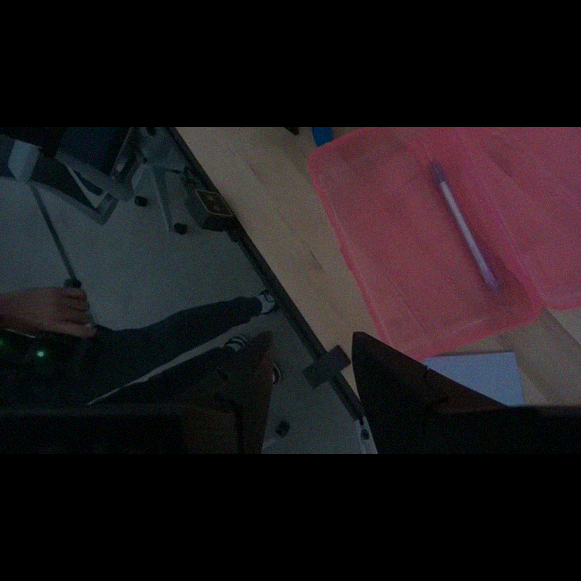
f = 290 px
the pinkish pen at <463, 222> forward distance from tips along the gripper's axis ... 7.0in
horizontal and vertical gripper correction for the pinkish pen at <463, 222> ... Right by 5.9in and up by 0.8in
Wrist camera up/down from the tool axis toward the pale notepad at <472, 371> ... Down
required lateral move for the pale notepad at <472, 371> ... Right
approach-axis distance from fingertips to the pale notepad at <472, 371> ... 5.3in
